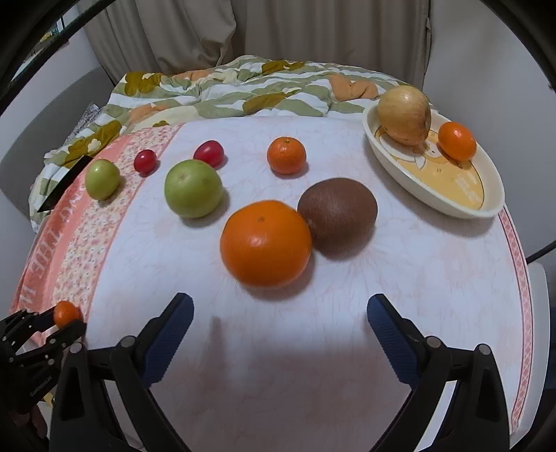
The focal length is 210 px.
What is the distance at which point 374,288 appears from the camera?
14.3cm

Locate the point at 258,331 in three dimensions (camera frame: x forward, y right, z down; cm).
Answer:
(13.5, -1.4, 6.4)

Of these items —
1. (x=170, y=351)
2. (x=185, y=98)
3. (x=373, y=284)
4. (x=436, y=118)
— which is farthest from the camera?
(x=185, y=98)

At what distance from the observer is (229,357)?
0.127 meters

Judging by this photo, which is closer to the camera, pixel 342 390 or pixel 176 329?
pixel 176 329

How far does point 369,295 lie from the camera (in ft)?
0.460

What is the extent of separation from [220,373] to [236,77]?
1.080 meters

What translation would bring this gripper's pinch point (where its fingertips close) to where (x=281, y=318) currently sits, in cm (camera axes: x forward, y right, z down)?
(0.9, 0.1, 1.9)

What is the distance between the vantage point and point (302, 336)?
131 millimetres

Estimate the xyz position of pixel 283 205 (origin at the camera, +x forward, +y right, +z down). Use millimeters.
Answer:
(132, 3, -20)

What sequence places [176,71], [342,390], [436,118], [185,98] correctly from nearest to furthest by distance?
[342,390]
[436,118]
[185,98]
[176,71]

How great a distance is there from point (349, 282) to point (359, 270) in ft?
0.043

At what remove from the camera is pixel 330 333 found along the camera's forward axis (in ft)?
0.428

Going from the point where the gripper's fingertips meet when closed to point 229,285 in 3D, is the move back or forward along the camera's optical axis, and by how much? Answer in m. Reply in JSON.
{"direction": "forward", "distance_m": 0.023}

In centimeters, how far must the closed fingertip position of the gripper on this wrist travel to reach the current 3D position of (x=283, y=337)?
3.1

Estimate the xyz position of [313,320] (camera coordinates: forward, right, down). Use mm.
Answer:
(136, 24, 56)

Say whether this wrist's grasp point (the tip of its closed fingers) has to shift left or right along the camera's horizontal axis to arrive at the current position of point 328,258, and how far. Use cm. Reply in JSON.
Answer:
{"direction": "right", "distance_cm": 3.6}

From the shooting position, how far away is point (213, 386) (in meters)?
0.116

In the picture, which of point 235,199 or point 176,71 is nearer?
point 235,199

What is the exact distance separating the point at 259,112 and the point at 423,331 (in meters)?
0.608

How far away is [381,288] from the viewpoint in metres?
0.142

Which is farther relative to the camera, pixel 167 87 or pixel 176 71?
pixel 176 71

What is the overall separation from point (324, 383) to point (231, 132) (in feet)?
0.924

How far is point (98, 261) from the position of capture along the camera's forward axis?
172 millimetres

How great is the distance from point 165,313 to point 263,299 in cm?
7.5

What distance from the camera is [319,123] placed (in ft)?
0.807

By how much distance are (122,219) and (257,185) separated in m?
0.160
